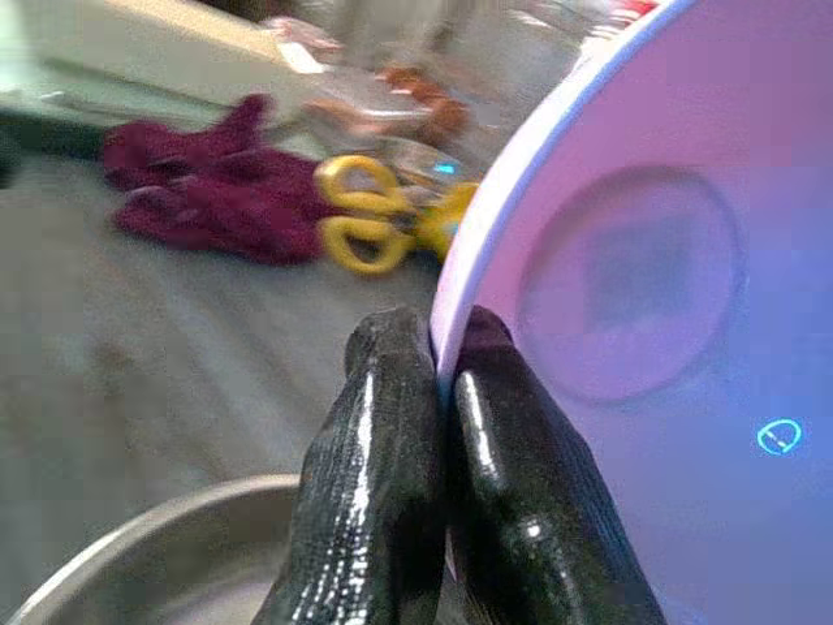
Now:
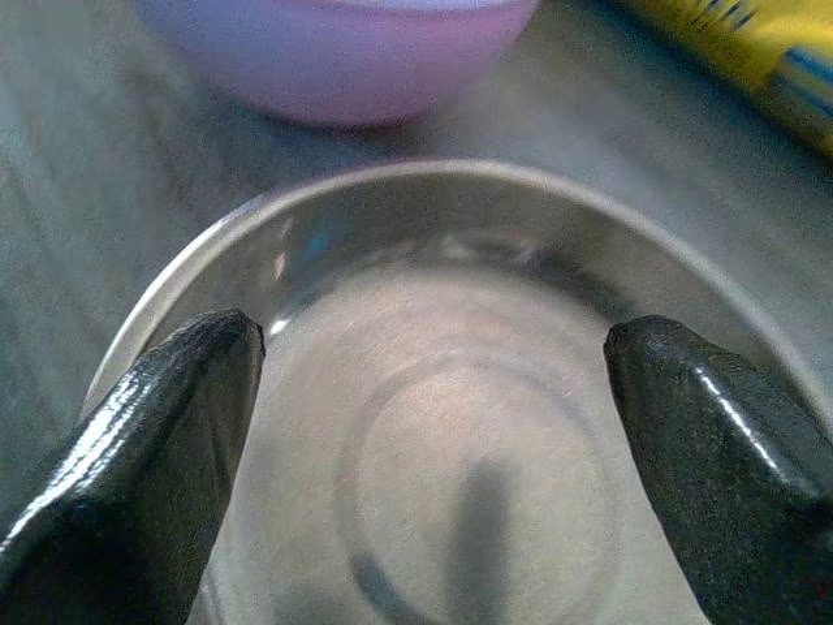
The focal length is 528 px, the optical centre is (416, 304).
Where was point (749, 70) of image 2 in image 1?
hidden
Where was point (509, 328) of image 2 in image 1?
hidden
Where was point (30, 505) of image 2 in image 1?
on the gripper
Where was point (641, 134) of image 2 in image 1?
hidden
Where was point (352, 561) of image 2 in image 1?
out of view
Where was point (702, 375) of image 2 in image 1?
on the gripper
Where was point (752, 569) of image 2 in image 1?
on the gripper
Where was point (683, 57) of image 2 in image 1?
hidden
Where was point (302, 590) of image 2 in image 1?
out of view
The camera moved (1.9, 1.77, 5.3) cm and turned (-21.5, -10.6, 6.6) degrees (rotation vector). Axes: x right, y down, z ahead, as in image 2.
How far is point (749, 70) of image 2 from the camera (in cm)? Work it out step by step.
In image 1: hidden, so can't triangulate
Depth by eye ≈ 21.4 cm
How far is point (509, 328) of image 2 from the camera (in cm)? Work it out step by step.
In image 1: hidden, so can't triangulate
Depth by eye ≈ 14.3 cm
